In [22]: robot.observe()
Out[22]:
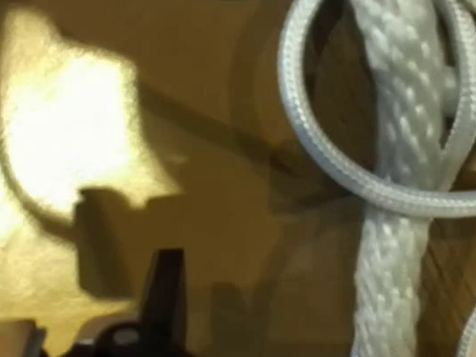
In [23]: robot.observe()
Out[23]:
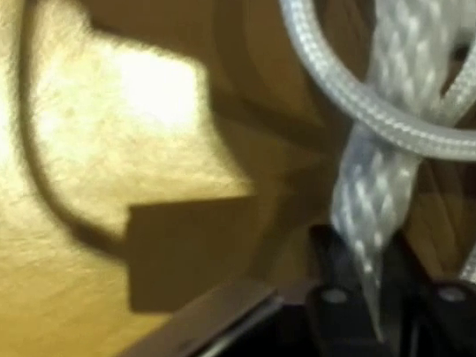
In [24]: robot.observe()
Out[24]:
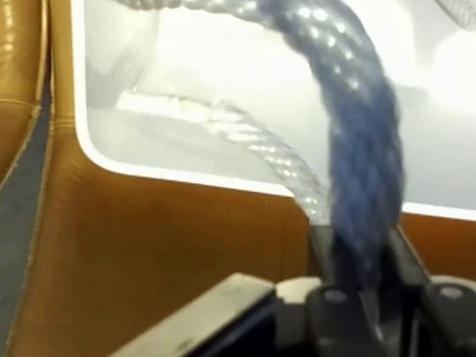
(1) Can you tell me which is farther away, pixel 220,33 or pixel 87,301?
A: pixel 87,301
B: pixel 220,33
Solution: B
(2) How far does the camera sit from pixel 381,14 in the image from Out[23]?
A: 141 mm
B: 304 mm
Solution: A
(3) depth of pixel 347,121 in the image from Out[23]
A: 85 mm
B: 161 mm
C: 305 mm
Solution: B
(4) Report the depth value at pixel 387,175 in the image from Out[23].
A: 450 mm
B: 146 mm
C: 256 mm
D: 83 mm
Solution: B
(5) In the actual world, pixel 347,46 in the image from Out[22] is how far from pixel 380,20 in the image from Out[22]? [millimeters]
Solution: 16 mm
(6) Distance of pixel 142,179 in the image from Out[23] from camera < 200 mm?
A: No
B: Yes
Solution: B
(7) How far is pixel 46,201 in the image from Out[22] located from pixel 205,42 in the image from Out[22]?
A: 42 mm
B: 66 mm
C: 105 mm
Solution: B
